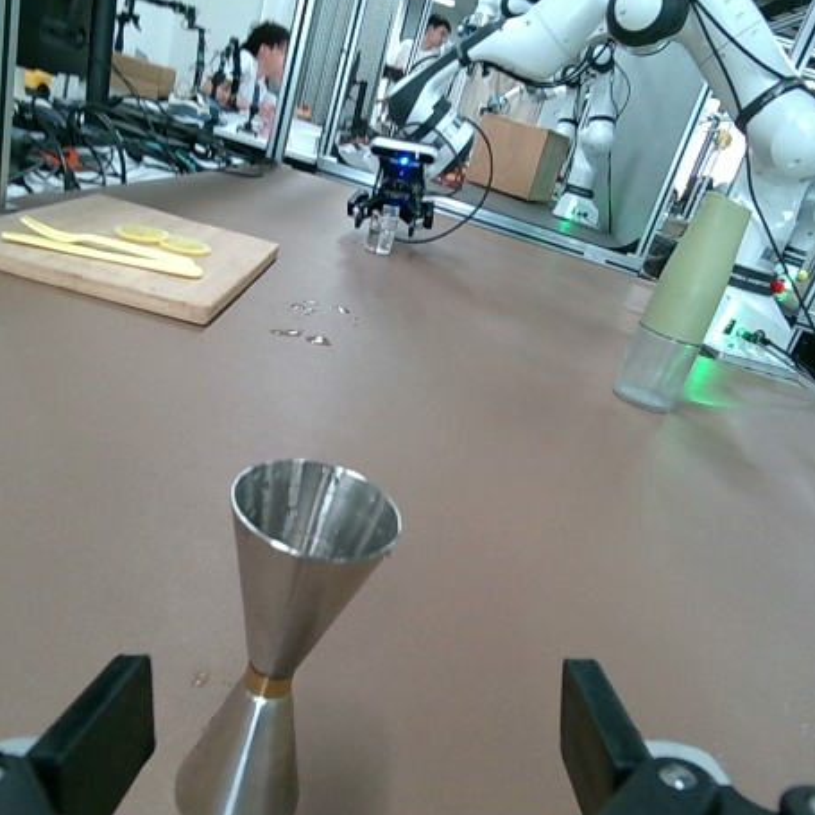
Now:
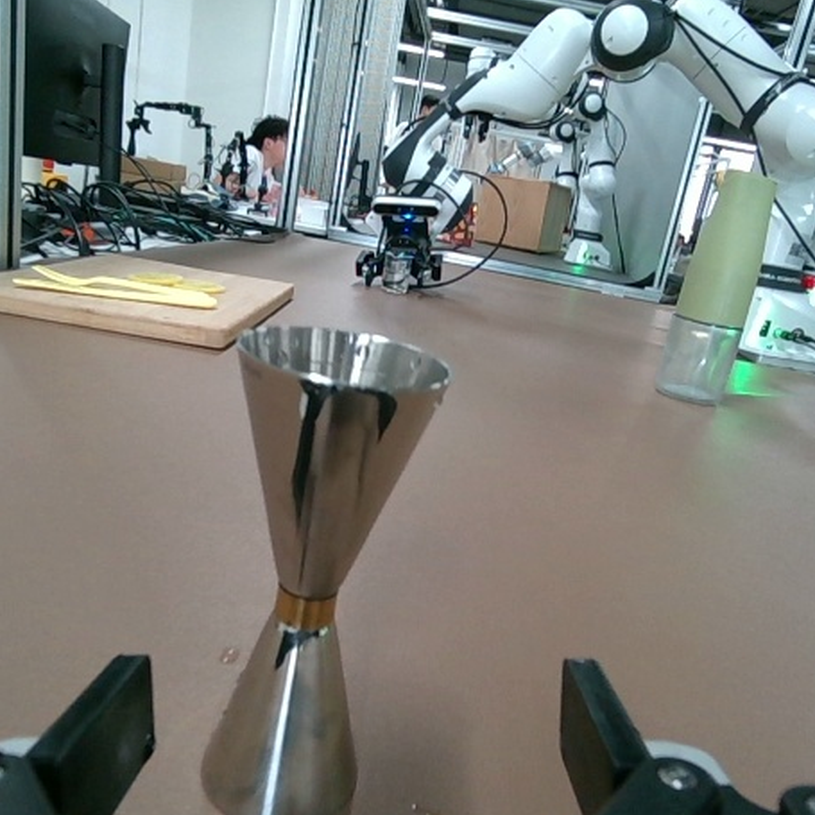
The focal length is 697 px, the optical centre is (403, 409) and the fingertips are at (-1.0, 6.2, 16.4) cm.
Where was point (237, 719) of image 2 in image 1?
[206, 756]
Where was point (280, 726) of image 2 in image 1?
[240, 768]
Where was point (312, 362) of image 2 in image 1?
[288, 507]
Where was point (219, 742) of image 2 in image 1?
[191, 771]
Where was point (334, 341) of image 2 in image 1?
[311, 472]
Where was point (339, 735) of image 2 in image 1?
[286, 773]
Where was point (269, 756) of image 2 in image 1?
[229, 790]
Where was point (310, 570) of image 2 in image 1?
[274, 659]
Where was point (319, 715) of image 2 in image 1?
[272, 761]
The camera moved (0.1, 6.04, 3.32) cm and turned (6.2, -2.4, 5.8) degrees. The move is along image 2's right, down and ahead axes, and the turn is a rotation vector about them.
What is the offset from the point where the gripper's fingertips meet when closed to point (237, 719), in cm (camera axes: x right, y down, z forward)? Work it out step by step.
Same point in image 1: (206, 756)
Lens distortion: small
With the camera's turn undone = (206, 756) rotated by (-6.2, 2.4, -5.8) degrees = (267, 870)
Parallax in y = 870 − 719 = 151 px
Pixels from centre = 870 − 409 = 461 px
Depth = (focal length × move down − pixels from centre × move ahead) ÷ parallax = (697 × 6.04 − 461 × 3.32) ÷ 151 = (4209.88 − 1530.52) ÷ 151 = 2679.36 ÷ 151 = 17.7 cm
Right of the camera = (x − centre x) × depth ÷ focal length = (237 − 403) × 17.7 ÷ 697 = -4.2 cm
Down from the camera = (y − centre y) × depth ÷ focal length = (719 − 409) × 17.7 ÷ 697 = 7.9 cm
Offset = (right, down, depth) − fingertips = (-4.2, 7.9, 17.7) − (-1.0, 6.2, 16.4) = (-3.2, 1.7, 1.3) cm
Between the fingers? maybe
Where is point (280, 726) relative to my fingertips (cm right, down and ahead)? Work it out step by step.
Same point in image 1: (240, 768)
Lens distortion: small
With the camera's turn undone = (240, 768) rotated by (-6.2, 2.4, -5.8) degrees = (304, 880)
Parallax in y = 880 − 726 = 154 px
Pixels from centre = 880 − 409 = 471 px
Depth = (focal length × move down − pixels from centre × move ahead) ÷ parallax = (697 × 6.04 − 471 × 3.32) ÷ 154 = (4209.88 − 1563.72) ÷ 154 = 2646.16 ÷ 154 = 17.2 cm
Right of the camera = (x − centre x) × depth ÷ focal length = (280 − 403) × 17.2 ÷ 697 = -3.0 cm
Down from the camera = (y − centre y) × depth ÷ focal length = (726 − 409) × 17.2 ÷ 697 = 7.8 cm
Offset = (right, down, depth) − fingertips = (-3.0, 7.8, 17.2) − (-1.0, 6.2, 16.4) = (-2.0, 1.6, 0.8) cm
Between the fingers? maybe
